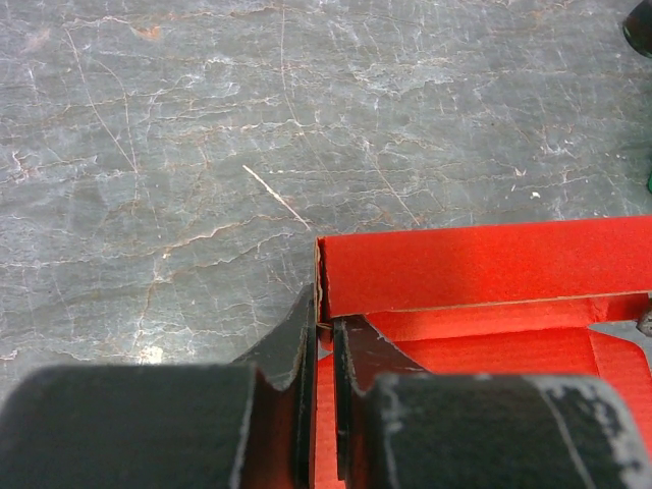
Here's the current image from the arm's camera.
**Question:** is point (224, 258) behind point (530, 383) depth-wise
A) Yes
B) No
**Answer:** A) Yes

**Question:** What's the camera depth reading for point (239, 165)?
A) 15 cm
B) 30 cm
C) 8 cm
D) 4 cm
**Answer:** B) 30 cm

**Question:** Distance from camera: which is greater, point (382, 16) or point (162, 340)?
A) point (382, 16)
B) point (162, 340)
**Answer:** A) point (382, 16)

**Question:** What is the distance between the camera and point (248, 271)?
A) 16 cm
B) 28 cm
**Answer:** B) 28 cm

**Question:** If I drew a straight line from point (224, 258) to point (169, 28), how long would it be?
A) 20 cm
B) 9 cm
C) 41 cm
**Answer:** A) 20 cm

